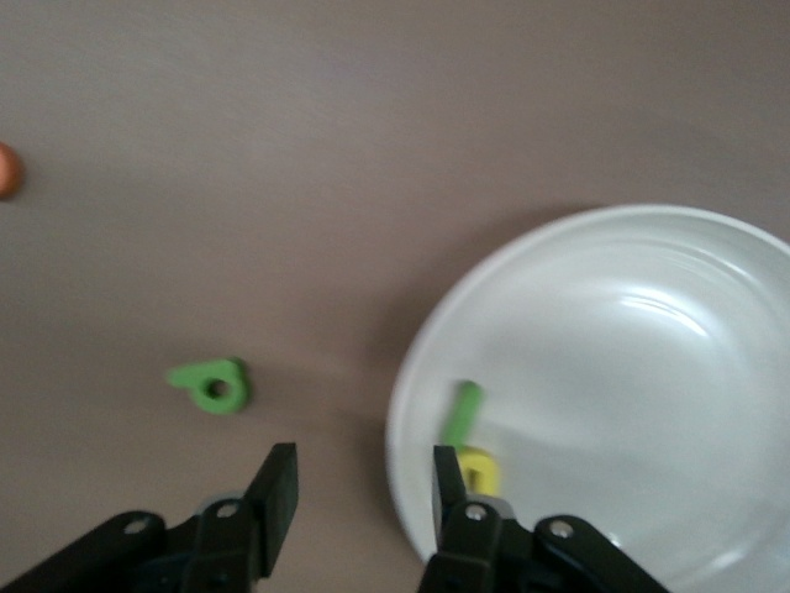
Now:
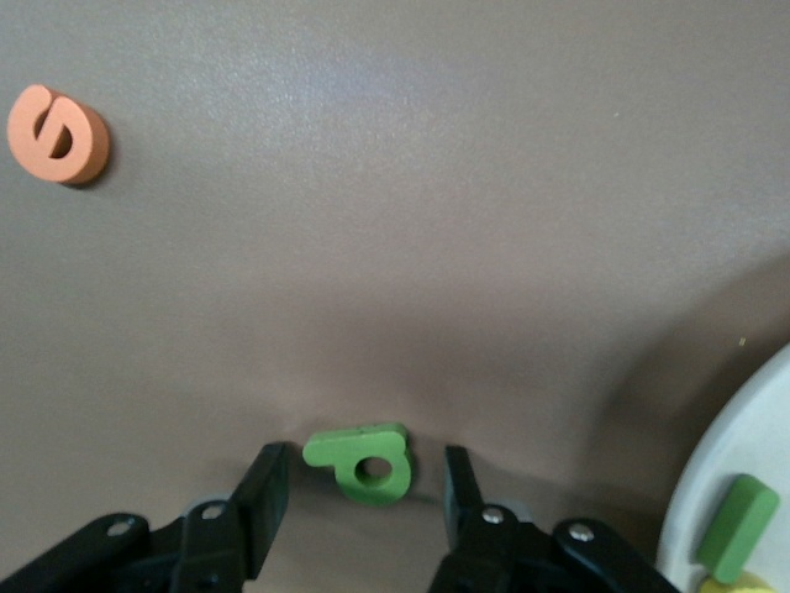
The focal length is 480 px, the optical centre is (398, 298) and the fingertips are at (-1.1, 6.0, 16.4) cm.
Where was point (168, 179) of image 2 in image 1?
[74, 189]
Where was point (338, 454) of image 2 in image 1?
[190, 377]
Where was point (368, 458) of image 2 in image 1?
[212, 380]
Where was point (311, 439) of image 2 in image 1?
[172, 368]
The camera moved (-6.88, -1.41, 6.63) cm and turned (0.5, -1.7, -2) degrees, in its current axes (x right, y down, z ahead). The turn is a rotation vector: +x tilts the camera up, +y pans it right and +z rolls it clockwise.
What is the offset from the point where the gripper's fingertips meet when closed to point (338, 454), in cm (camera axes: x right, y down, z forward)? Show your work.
Same point in image 1: (190, 377)
Lens distortion: small
Without the rotation = (190, 377) rotated by (-0.5, 1.7, 2) degrees = (204, 373)
Shift in x = 204 - 338 = -134 px
Pixels from centre = 204 - 398 = -194 px
Depth = (focal length * move right - pixels from centre * move ahead) / shift = (480 * (-6.88) - (-194) * 6.63) / (-134) = (-3302.4 - (-1286.22)) / (-134) = -2016.18 / (-134) = 15.0 cm
Right of the camera = (x - centre x) * depth / focal length = (338 - 398) * 15.0 / 480 = -1.9 cm
Down from the camera = (y - centre y) * depth / focal length = (454 - 298) * 15.0 / 480 = 4.9 cm
Offset = (right, down, depth) - fingertips = (-1.9, 4.9, 15.0) - (-1.1, 6.0, 16.4) = (-0.8, -1.1, -1.4) cm
Between the fingers? maybe
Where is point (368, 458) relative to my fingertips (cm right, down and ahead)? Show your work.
Same point in image 1: (212, 380)
Lens distortion: small
Without the rotation = (212, 380) rotated by (-0.5, 1.7, 2) degrees = (225, 377)
Shift in x = 225 - 368 = -143 px
Pixels from centre = 225 - 398 = -173 px
Depth = (focal length * move right - pixels from centre * move ahead) / shift = (480 * (-6.88) - (-173) * 6.63) / (-143) = (-3302.4 - (-1146.99)) / (-143) = -2155.41 / (-143) = 15.1 cm
Right of the camera = (x - centre x) * depth / focal length = (368 - 398) * 15.1 / 480 = -0.9 cm
Down from the camera = (y - centre y) * depth / focal length = (458 - 298) * 15.1 / 480 = 5.0 cm
Offset = (right, down, depth) - fingertips = (-0.9, 5.0, 15.1) - (-1.1, 6.0, 16.4) = (0.2, -1.0, -1.3) cm
Between the fingers? maybe
